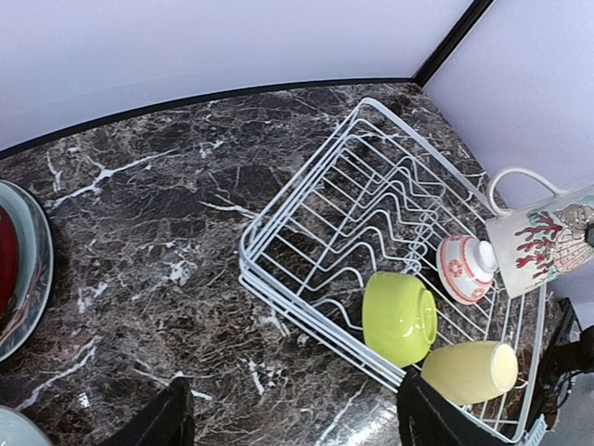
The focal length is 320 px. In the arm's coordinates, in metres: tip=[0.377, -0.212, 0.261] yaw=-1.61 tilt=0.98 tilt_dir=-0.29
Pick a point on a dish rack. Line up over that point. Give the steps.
Dish rack: at (374, 200)
Going straight down, the gripper lands at: (213, 387)
Gap right in the image: about 0.224 m
Gap up in the image: about 0.272 m
Image right, in the arm's axes = (cos(yaw), sin(yaw)) = (cos(-1.61), sin(-1.61)) = (-0.039, -0.999)
Image up, in the arm's axes = (-sin(yaw), cos(yaw)) = (0.999, -0.039)
Move = gap right * image right + gap up * image up = 0.224 * (-0.039, -0.999) + 0.272 * (0.999, -0.039) = (0.263, -0.234) m
Goal = tip + move = (0.377, -0.212) + (0.263, -0.234) = (0.640, -0.446) m
Length of the move = sqrt(0.263^2 + (-0.234)^2) = 0.352 m
Lined up before moving (within 0.02 m)? 0.352 >= 0.02, so no
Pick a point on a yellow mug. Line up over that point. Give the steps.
Yellow mug: at (469, 372)
Going straight down, the gripper lands at: (213, 387)
Gap right in the image: about 0.255 m
Gap up in the image: about -0.001 m
Image right, in the arm's axes = (cos(yaw), sin(yaw)) = (cos(-1.61), sin(-1.61)) = (-0.039, -0.999)
Image up, in the arm's axes = (-sin(yaw), cos(yaw)) = (0.999, -0.039)
Move = gap right * image right + gap up * image up = 0.255 * (-0.039, -0.999) + (-0.001) * (0.999, -0.039) = (-0.011, -0.255) m
Goal = tip + move = (0.377, -0.212) + (-0.011, -0.255) = (0.366, -0.467) m
Length of the move = sqrt((-0.011)^2 + (-0.255)^2) = 0.255 m
Lined up before moving (within 0.02 m)? 0.255 >= 0.02, so no
